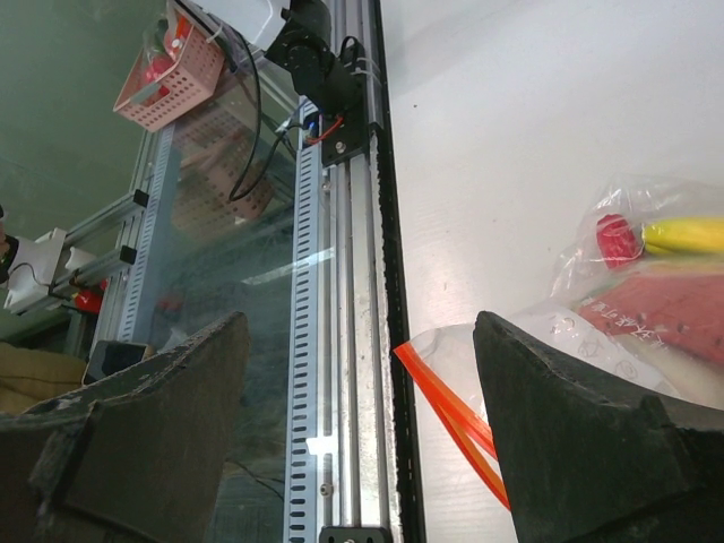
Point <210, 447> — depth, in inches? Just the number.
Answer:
4.4
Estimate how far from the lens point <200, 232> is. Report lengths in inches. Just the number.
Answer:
27.6
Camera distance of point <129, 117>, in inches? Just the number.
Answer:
34.2
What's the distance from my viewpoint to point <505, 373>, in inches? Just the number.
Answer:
4.6
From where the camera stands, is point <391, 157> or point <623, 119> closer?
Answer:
point <623, 119>
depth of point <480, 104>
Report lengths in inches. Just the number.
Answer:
19.0
